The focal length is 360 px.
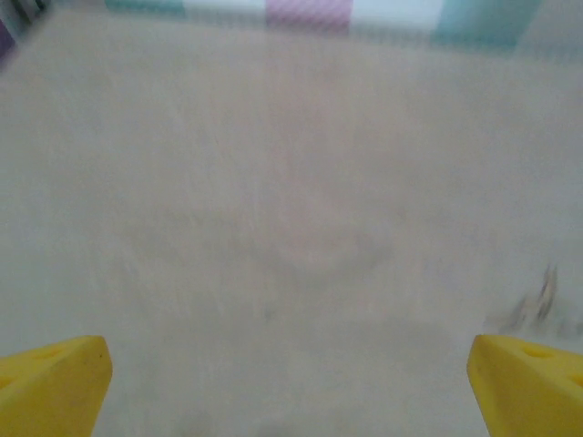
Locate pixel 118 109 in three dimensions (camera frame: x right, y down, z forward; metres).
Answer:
(-0.132, -0.087, 0.281)

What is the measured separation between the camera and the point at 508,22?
34.6 centimetres

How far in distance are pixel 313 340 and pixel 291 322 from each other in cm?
1.5

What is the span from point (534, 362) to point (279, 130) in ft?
0.761

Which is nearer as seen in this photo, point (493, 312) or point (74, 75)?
point (493, 312)

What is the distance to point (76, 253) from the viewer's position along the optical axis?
213 millimetres

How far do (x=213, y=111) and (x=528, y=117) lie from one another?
26.1 centimetres

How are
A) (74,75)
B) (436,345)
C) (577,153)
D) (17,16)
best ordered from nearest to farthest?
(436,345)
(577,153)
(74,75)
(17,16)

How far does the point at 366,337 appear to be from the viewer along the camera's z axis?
0.194 m

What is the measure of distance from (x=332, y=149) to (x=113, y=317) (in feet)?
0.597

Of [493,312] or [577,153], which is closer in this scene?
[493,312]

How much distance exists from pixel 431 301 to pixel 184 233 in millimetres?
154

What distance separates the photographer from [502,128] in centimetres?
28.7

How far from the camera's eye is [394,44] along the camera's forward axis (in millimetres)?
346

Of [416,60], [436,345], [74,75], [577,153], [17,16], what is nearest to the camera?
[436,345]

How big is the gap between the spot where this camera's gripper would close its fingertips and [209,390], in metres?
0.105

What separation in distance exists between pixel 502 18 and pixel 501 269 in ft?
0.884

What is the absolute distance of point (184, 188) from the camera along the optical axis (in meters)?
0.242

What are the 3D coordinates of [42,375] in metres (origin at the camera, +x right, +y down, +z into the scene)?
(-0.048, 0.031, 0.070)

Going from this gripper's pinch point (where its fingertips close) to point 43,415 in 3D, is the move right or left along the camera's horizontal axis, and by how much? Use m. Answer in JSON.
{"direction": "left", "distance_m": 0.049}

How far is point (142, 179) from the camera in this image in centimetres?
24.5

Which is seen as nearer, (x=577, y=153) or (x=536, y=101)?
(x=577, y=153)

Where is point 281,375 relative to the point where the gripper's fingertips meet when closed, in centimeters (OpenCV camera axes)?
(-0.3, 4.4, 8.9)

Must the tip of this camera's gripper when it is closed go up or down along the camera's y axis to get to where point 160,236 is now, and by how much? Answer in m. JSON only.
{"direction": "up", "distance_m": 0.025}

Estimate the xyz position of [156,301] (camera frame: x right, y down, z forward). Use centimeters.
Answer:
(-7.3, 4.6, 19.9)

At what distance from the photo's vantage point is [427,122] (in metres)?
0.287

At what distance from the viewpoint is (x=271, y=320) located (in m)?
0.197
